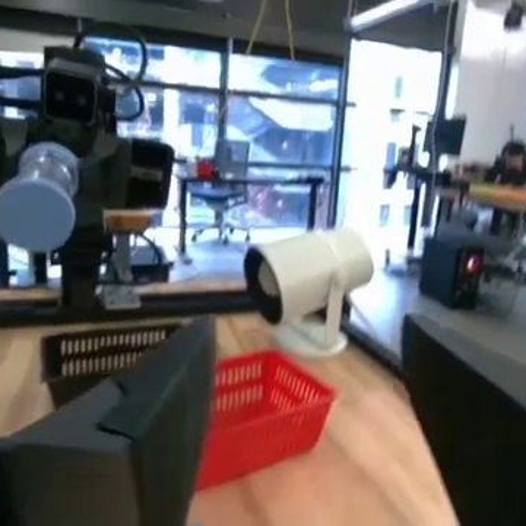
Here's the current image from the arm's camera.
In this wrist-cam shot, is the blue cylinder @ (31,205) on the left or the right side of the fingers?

From what I can see, left.

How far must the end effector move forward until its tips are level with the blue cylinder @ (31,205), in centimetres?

15.6 cm from the fingertips.

